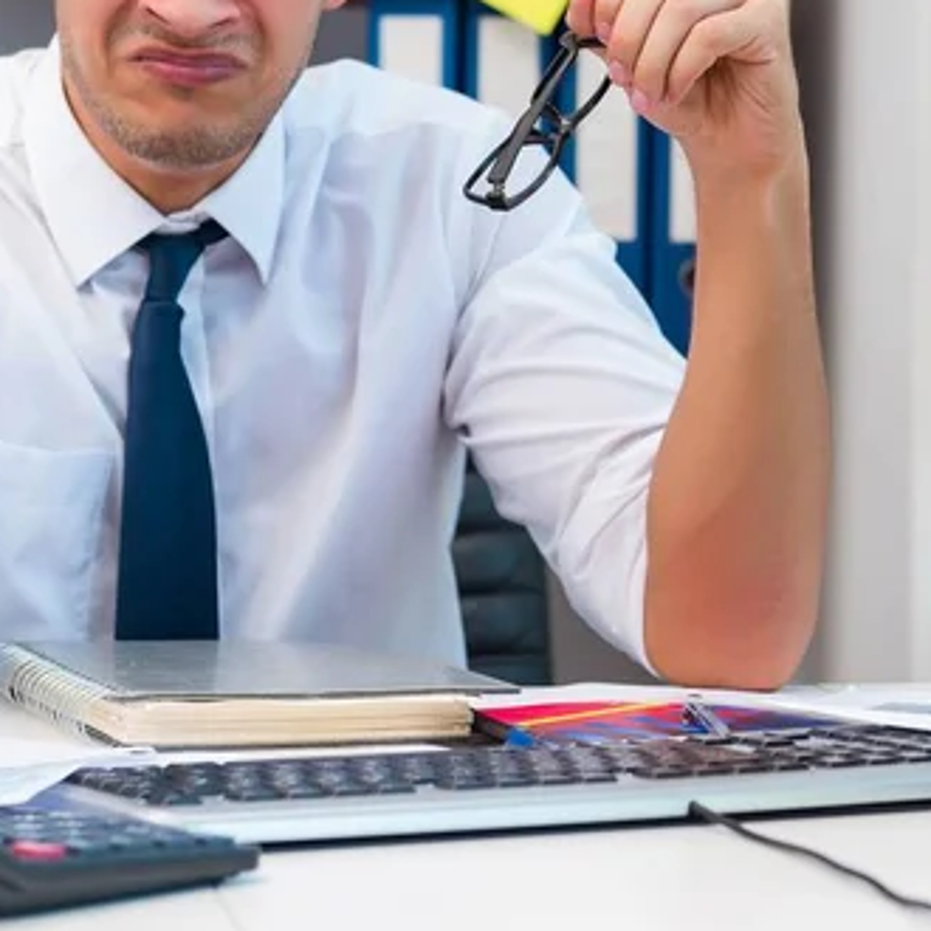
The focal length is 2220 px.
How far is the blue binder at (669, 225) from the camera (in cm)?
228.5
